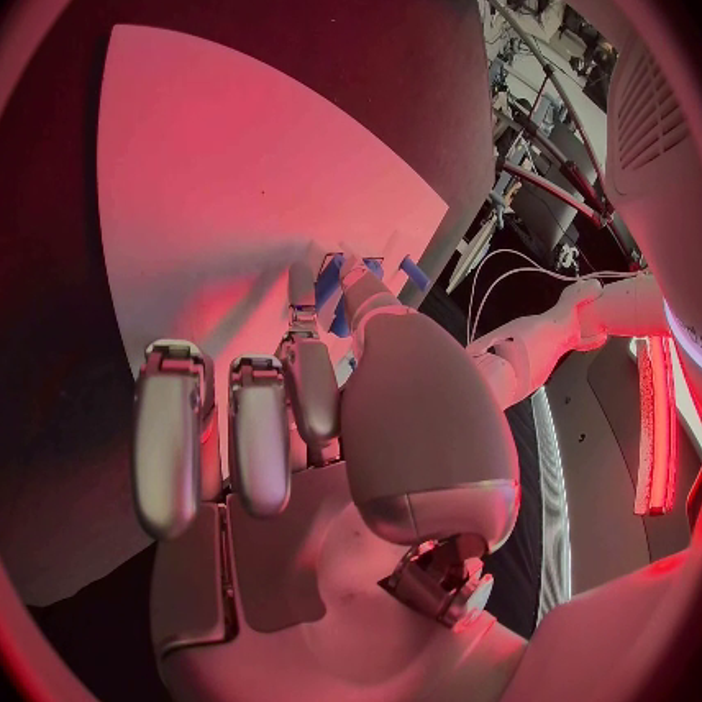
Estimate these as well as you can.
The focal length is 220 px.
Tell me how far it is between the spot at pixel (410, 115) and the spot at pixel (512, 371). Give it in cm. My estimate is 33 centimeters.
Tell me how far it is between the spot at pixel (176, 245) and the spot at pixel (245, 132). Give it in cm. My estimate is 4 centimeters.
Tell me how far it is between the spot at pixel (327, 161) and the spot at pixel (524, 369). Give it in cm. My estimate is 37 centimeters.
